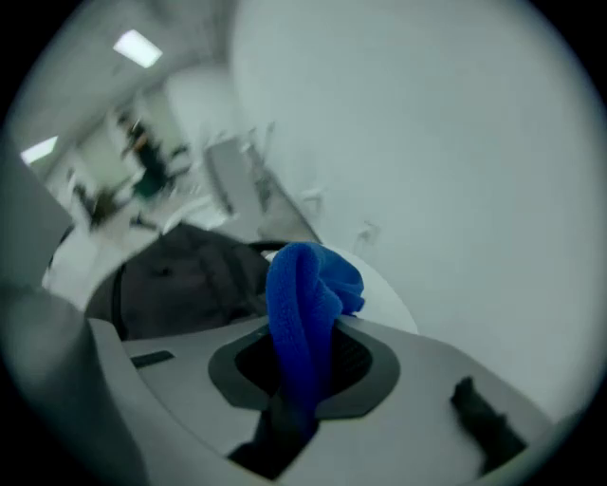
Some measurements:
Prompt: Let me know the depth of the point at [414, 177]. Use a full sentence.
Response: From the lens, the point at [414, 177] is about 9.3 in away.

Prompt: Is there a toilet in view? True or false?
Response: false

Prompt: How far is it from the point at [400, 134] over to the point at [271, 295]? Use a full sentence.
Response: The direct distance between the point at [400, 134] and the point at [271, 295] works out to 14.1 in.

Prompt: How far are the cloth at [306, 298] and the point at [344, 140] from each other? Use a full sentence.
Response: Going straight from the cloth at [306, 298] to the point at [344, 140] covers 18.4 in.

